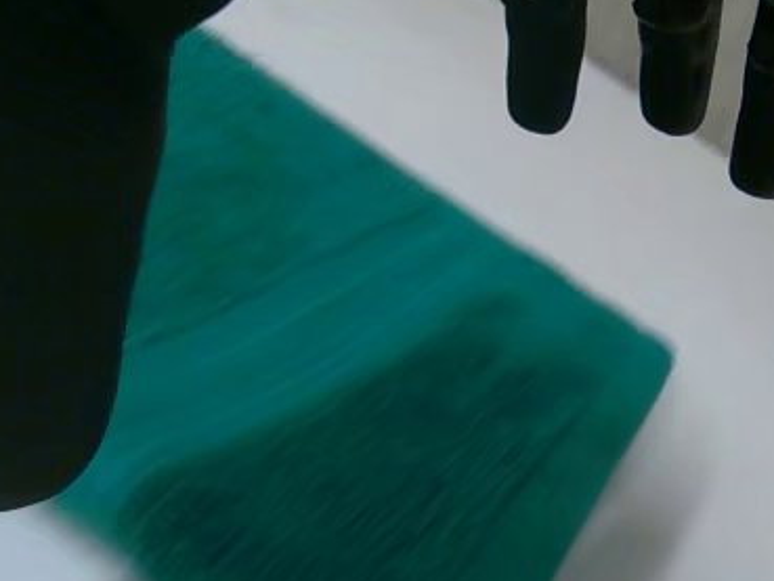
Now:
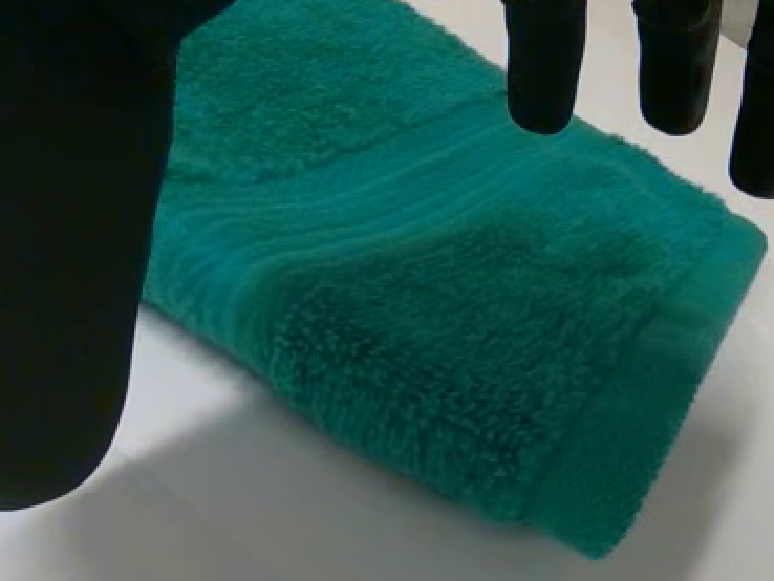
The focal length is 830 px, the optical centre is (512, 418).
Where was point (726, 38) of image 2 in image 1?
hidden
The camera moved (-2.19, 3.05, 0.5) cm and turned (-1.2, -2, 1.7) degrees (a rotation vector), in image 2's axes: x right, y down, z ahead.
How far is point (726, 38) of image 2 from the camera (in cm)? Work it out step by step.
Same point in image 1: hidden, so can't triangulate
Depth by eye ≈ 55.7 cm
